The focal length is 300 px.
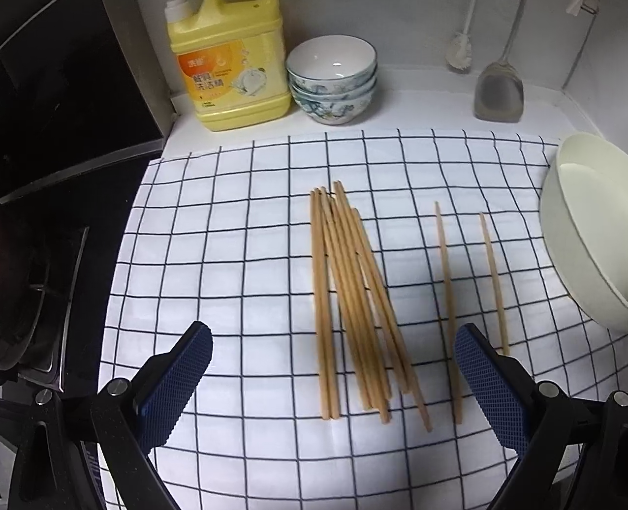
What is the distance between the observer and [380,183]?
0.34 meters

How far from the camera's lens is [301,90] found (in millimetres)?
332

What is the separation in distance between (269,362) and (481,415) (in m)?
0.20

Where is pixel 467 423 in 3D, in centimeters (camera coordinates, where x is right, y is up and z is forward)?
(13.5, -15.5, 21.6)

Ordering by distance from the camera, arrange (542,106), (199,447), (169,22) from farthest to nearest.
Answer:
(542,106)
(169,22)
(199,447)

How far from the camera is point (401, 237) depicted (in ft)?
1.00

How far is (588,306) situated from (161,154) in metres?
0.60

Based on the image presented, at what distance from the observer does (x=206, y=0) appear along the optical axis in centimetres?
23.2

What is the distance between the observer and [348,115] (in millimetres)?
359

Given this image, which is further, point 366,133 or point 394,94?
point 394,94

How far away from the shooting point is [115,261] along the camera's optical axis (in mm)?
323

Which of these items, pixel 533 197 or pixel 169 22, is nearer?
pixel 169 22

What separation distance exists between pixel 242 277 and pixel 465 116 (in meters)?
0.40

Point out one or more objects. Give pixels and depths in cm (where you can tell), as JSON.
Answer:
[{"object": "yellow detergent jug", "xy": [231, 54], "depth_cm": 28.9}, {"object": "hanging spatula", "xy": [499, 93], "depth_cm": 33.6}, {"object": "large cream basin", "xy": [614, 246]}, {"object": "black grid", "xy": [235, 255], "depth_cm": 30.9}]

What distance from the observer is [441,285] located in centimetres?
27.9

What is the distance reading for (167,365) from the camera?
0.08 meters

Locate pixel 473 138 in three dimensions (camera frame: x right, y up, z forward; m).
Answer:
(0.214, 0.156, 0.345)

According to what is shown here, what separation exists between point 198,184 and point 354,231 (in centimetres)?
20.2
